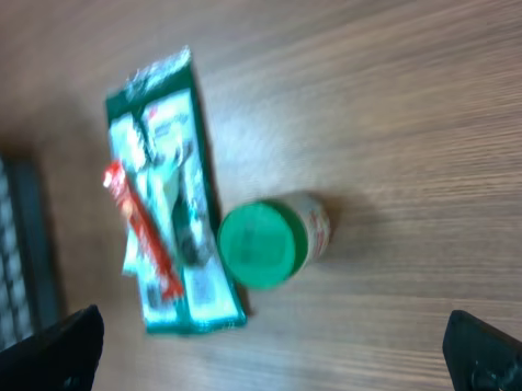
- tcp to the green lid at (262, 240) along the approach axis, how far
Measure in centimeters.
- approximately 15.0 cm
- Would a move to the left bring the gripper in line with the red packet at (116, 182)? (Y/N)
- Y
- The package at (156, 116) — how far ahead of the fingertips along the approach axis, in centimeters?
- approximately 30.7 cm
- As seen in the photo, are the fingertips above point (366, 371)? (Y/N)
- Y
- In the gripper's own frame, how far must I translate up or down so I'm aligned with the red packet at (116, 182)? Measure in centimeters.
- down by 6.6 cm
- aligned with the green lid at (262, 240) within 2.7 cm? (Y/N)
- N
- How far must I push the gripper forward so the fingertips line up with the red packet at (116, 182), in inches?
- approximately 10.3 in
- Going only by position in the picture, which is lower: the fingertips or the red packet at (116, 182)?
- the fingertips
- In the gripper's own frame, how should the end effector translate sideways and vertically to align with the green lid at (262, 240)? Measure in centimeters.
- left by 0.8 cm and down by 6.5 cm
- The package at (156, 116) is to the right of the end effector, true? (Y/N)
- N
